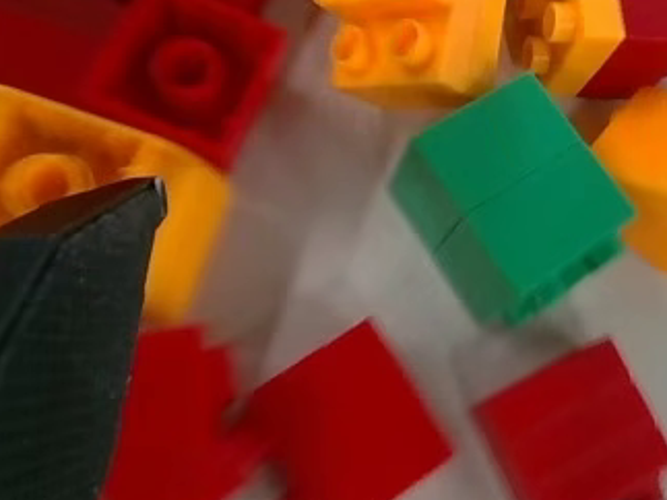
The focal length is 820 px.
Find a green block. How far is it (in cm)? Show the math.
Position in the image: (482, 149)
Endpoints: (403, 209), (554, 101)
Size in pixels = √((554 − 403)² + (209 − 101)²) = 186 px
Physical size ≈ 3.5 cm
Distance = focal length × physical size ÷ size in pixels = 820 × 3.5 ÷ 186 = 15.4 cm
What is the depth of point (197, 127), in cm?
13.8
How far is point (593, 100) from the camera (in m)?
0.179
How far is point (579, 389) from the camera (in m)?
0.145
